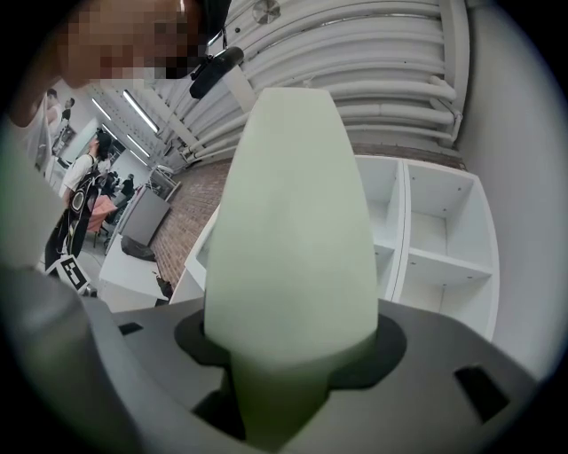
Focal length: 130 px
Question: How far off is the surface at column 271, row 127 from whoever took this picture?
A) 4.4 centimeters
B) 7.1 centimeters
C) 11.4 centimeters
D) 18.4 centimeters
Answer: B) 7.1 centimeters

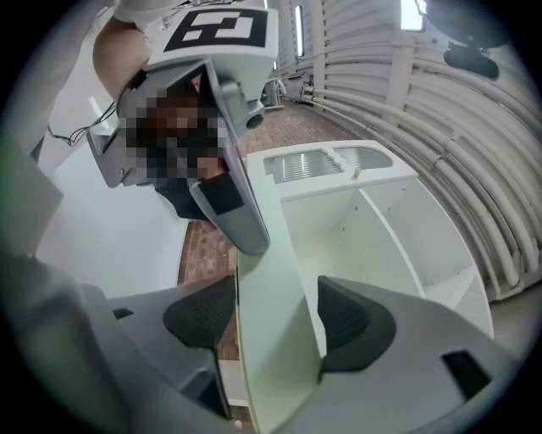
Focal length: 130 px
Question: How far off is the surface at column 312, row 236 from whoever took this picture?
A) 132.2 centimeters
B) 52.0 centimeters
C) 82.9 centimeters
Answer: B) 52.0 centimeters

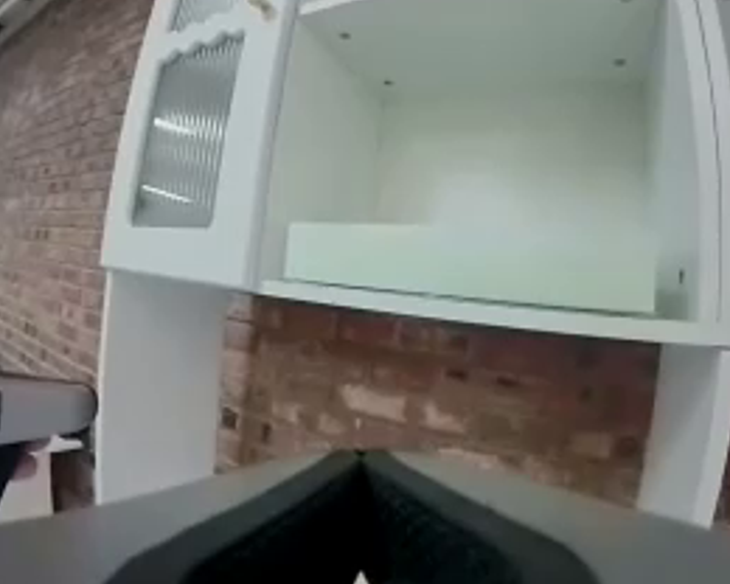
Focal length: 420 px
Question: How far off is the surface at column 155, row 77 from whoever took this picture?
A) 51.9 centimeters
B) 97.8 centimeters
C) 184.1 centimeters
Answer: A) 51.9 centimeters

